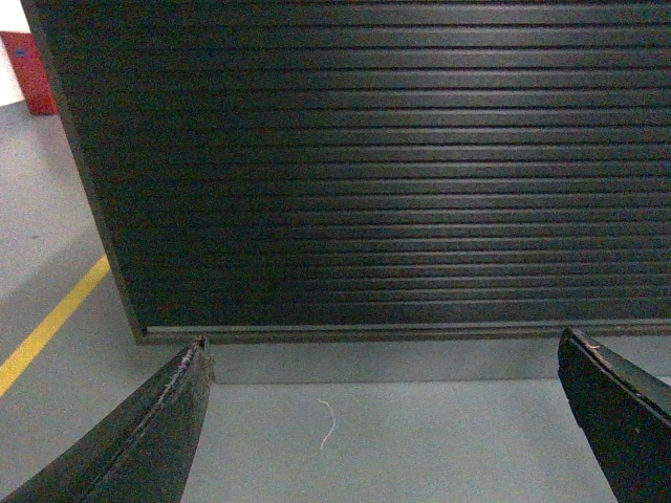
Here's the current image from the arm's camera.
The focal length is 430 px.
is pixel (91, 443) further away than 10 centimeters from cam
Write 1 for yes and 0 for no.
0
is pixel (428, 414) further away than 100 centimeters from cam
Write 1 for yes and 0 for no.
0
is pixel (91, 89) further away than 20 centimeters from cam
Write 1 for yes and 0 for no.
1
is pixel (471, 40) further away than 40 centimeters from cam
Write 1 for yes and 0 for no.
1
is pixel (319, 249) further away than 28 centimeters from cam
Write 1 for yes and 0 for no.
1
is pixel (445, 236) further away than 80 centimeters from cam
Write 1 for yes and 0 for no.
0
